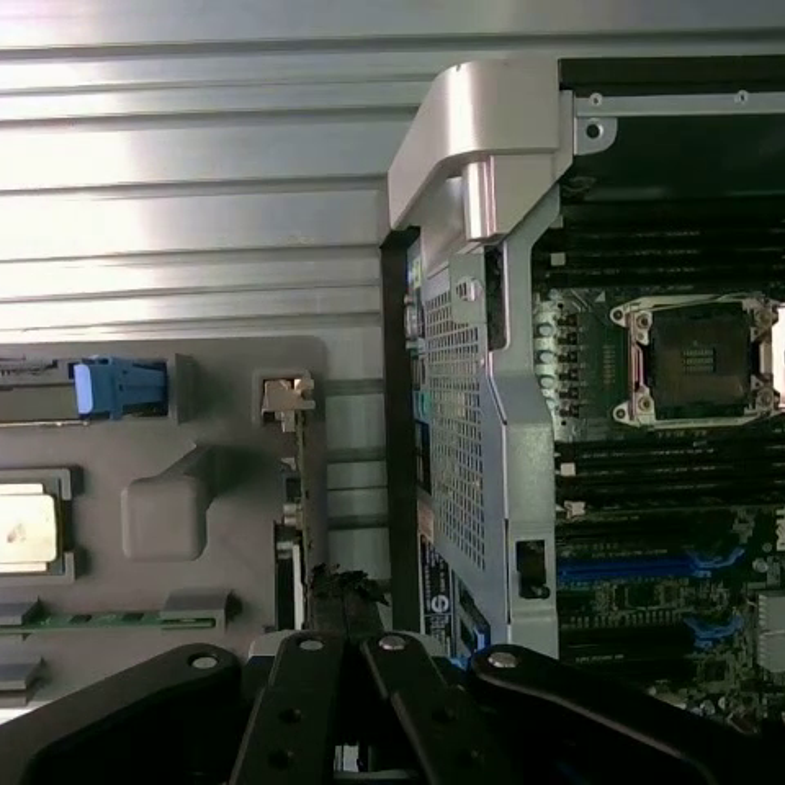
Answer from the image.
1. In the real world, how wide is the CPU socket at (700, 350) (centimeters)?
I'd say 8.2 cm.
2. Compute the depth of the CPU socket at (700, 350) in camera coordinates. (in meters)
I'd estimate 0.363 m.
